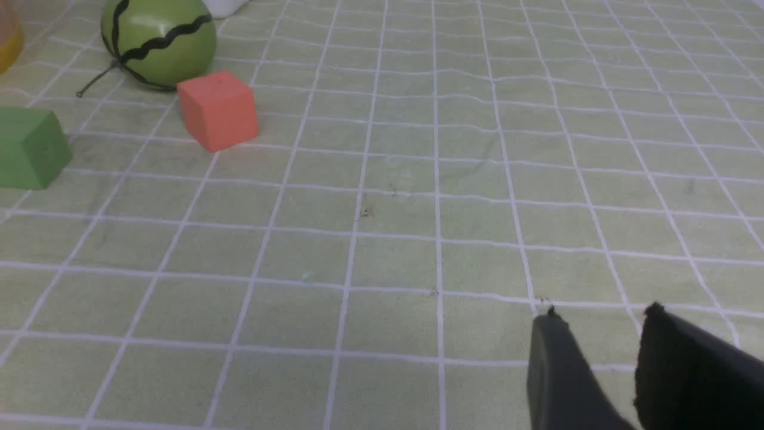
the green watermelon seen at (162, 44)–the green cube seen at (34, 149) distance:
115 millimetres.
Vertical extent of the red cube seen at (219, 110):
43 millimetres.
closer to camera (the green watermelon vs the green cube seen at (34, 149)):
The green cube.
